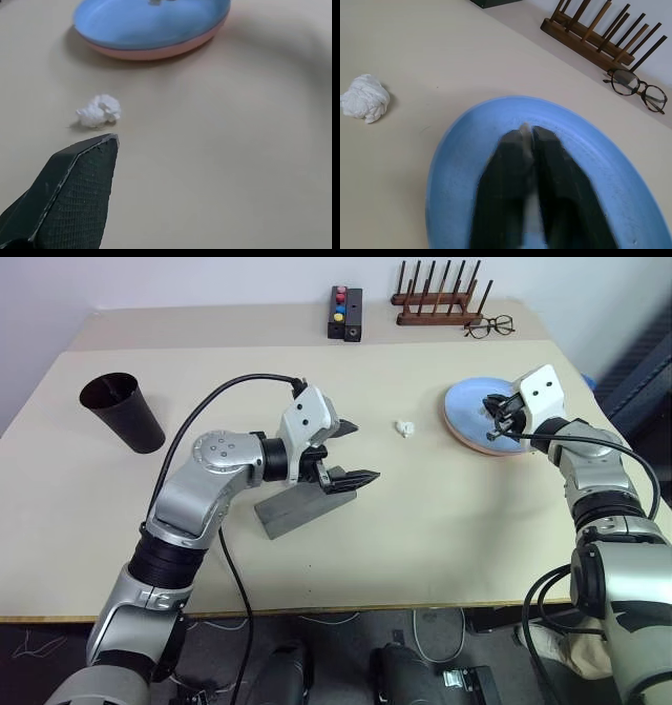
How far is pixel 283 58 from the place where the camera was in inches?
12.65

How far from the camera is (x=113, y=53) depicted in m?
0.340

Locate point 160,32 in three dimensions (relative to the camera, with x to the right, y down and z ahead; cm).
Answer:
(-0.7, -11.2, 38.2)

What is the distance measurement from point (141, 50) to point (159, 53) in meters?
0.019

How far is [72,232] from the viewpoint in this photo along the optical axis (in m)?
0.071

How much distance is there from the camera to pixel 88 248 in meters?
0.078

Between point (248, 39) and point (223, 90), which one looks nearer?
point (223, 90)

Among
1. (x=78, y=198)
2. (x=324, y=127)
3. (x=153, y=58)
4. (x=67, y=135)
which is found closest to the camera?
(x=78, y=198)

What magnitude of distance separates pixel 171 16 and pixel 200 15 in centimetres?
3.8

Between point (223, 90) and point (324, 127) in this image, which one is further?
point (223, 90)

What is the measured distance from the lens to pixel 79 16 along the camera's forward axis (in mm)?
394

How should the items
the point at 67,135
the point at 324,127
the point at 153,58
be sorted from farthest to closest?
1. the point at 153,58
2. the point at 67,135
3. the point at 324,127

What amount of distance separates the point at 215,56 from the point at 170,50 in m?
0.051

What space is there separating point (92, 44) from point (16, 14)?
0.221 meters

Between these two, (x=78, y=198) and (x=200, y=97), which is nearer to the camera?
(x=78, y=198)

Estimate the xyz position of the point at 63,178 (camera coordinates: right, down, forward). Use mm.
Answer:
(-22, 12, 71)

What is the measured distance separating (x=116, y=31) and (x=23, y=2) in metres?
0.227

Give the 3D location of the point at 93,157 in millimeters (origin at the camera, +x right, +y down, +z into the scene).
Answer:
(-19, 9, 85)

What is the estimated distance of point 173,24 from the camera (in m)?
0.393

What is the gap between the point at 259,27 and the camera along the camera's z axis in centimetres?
37.0

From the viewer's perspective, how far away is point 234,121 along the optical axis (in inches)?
10.50

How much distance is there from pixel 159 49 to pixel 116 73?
0.177 ft

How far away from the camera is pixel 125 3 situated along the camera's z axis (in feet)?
1.460
